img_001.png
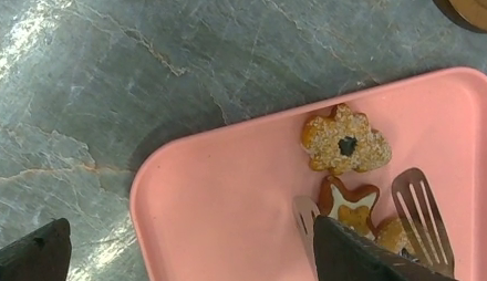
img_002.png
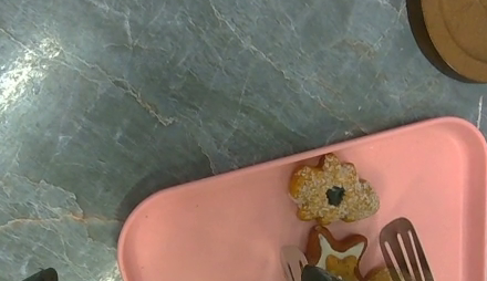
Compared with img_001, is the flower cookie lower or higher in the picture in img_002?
Lower
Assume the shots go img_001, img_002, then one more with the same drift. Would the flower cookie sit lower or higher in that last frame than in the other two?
Lower
